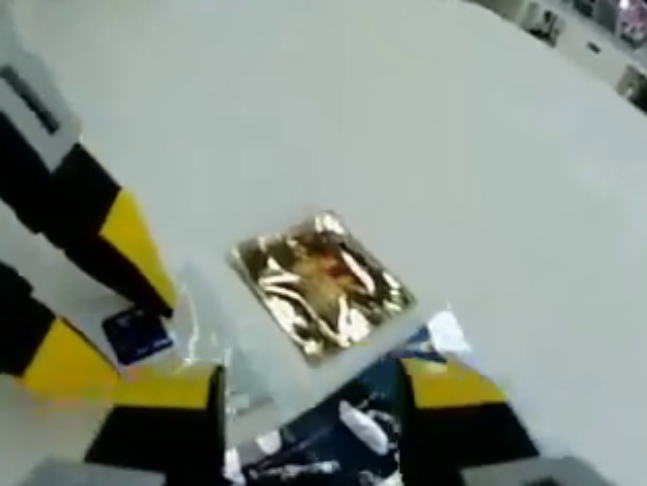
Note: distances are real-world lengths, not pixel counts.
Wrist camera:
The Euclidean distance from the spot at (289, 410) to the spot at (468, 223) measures 16 cm.
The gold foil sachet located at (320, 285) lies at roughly 19 cm from the camera.
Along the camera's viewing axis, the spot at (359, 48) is 40 cm out.
